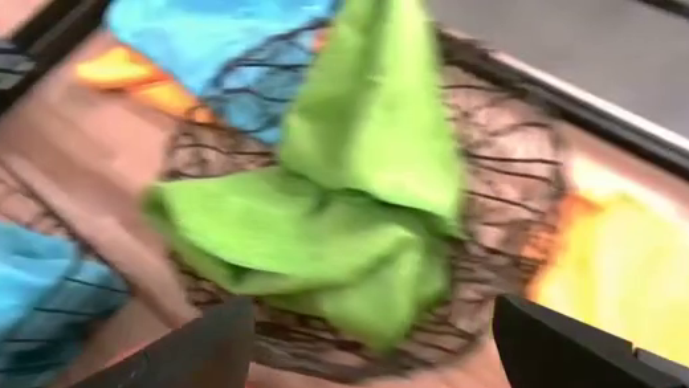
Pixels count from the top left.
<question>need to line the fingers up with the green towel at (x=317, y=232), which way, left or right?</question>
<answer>left</answer>
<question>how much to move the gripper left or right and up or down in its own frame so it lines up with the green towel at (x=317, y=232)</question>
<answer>3 cm to the left / 5 cm down</answer>
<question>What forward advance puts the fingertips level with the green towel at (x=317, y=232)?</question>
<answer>~21 cm</answer>
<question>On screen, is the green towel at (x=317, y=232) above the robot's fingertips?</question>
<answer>yes</answer>
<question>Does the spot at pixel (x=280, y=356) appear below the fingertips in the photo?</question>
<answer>yes</answer>
